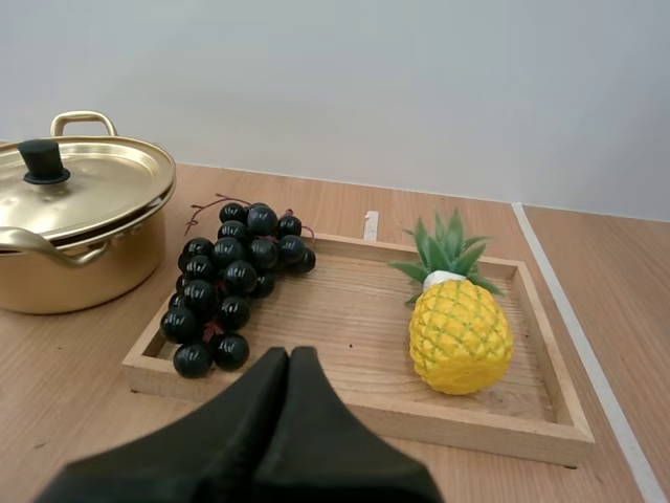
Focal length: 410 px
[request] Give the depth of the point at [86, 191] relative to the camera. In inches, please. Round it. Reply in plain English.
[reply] From the viewpoint of this photo, the point at [86, 191] is 11 inches away.
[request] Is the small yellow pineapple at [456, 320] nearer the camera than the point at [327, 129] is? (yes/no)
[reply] Yes.
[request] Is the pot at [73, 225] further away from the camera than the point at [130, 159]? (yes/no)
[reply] No.
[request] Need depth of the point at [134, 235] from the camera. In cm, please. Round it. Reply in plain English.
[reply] From the viewpoint of this photo, the point at [134, 235] is 28 centimetres away.
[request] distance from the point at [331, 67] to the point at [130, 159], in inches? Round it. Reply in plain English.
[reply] The straight-line distance between the point at [331, 67] and the point at [130, 159] is 8 inches.
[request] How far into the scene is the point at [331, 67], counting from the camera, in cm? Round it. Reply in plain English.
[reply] From the viewpoint of this photo, the point at [331, 67] is 41 centimetres away.
